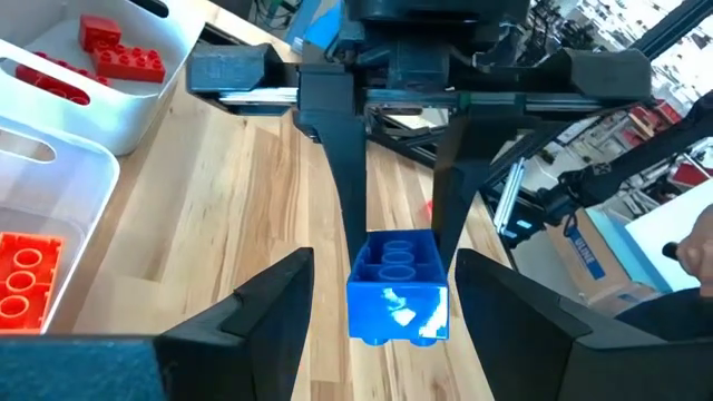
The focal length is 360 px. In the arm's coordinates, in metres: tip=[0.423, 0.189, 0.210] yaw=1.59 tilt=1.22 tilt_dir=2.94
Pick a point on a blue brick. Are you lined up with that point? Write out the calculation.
Blue brick: pixel (380, 310)
Spot straight below the gripper: (365, 290)
Gap right in the picture ≈ 0.007 m
Gap up in the picture ≈ -0.003 m
Picture right, in the arm's axes = (cos(yaw), sin(yaw)) = (cos(1.59), sin(1.59)) = (-0.019, 1.000)
Picture up, in the arm's axes = (-sin(yaw), cos(yaw)) = (-1.000, -0.019)
Move = gap right · picture right + gap up · picture up = 0.007 · (-0.019, 1.000) + (-0.003) · (-1.000, -0.019) = (0.003, 0.007) m
New position = tip + move = (0.423, 0.189) + (0.003, 0.007) = (0.426, 0.196) m
Length of the move = √(0.003² + 0.007²) = 0.008 m
Lined up (within 0.02 m)? 0.008 < 0.02, so yes
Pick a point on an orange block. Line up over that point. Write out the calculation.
Orange block: pixel (30, 252)
Spot straight below the gripper: (365, 290)
Gap right in the picture ≈ -0.143 m
Gap up in the picture ≈ 0.079 m
Picture right, in the arm's axes = (cos(yaw), sin(yaw)) = (cos(1.59), sin(1.59)) = (-0.019, 1.000)
Picture up, in the arm's axes = (-sin(yaw), cos(yaw)) = (-1.000, -0.019)
Move = gap right · picture right + gap up · picture up = -0.143 · (-0.019, 1.000) + 0.079 · (-1.000, -0.019) = (-0.076, -0.145) m
New position = tip + move = (0.423, 0.189) + (-0.076, -0.145) = (0.347, 0.044) m
Length of the move = √((-0.076)² + (-0.145)²) = 0.164 m
Lined up before moving (within 0.02 m)? 0.164 ≥ 0.02, so no
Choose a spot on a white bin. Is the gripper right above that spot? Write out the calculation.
White bin: pixel (109, 121)
Spot straight below the gripper: (365, 290)
Gap right in the picture ≈ -0.153 m
Gap up in the picture ≈ 0.197 m
Picture right, in the arm's axes = (cos(yaw), sin(yaw)) = (cos(1.59), sin(1.59)) = (-0.019, 1.000)
Picture up, in the arm's axes = (-sin(yaw), cos(yaw)) = (-1.000, -0.019)
Move = gap right · picture right + gap up · picture up = -0.153 · (-0.019, 1.000) + 0.197 · (-1.000, -0.019) = (-0.194, -0.157) m
New position = tip + move = (0.423, 0.189) + (-0.194, -0.157) = (0.229, 0.032) m
Length of the move = √((-0.194)² + (-0.157)²) = 0.250 m
Lined up (within 0.02 m)? 0.250 ≥ 0.02, so no
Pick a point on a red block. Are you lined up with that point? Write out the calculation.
Red block: pixel (100, 29)
Spot straight below the gripper: (365, 290)
Gap right in the picture ≈ -0.223 m
Gap up in the picture ≈ 0.330 m
Picture right, in the arm's axes = (cos(yaw), sin(yaw)) = (cos(1.59), sin(1.59)) = (-0.019, 1.000)
Picture up, in the arm's axes = (-sin(yaw), cos(yaw)) = (-1.000, -0.019)
Move = gap right · picture right + gap up · picture up = -0.223 · (-0.019, 1.000) + 0.330 · (-1.000, -0.019) = (-0.326, -0.229) m
New position = tip + move = (0.423, 0.189) + (-0.326, -0.229) = (0.097, -0.040) m
Length of the move = √((-0.326)² + (-0.229)²) = 0.398 m
Lined up (within 0.02 m)? 0.398 ≥ 0.02, so no
